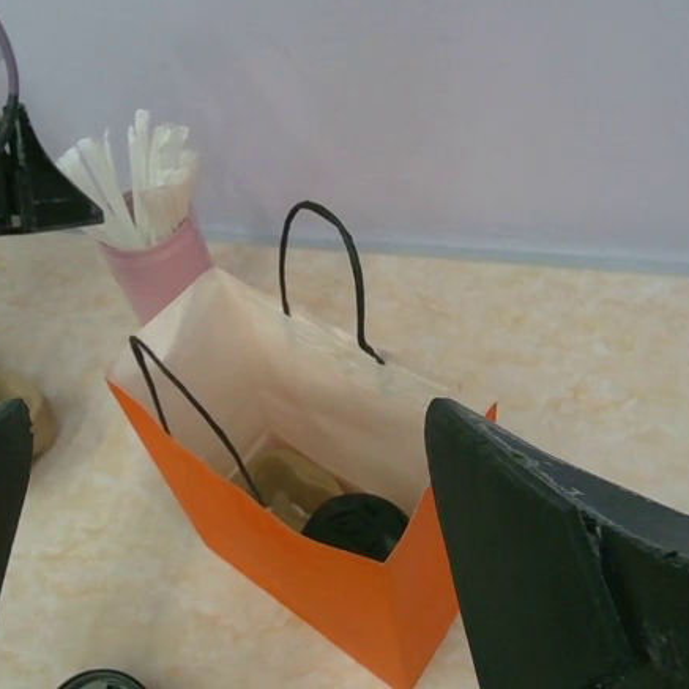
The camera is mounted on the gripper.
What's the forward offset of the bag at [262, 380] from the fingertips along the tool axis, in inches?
9.4 inches
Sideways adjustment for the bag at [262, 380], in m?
Right by 0.018 metres
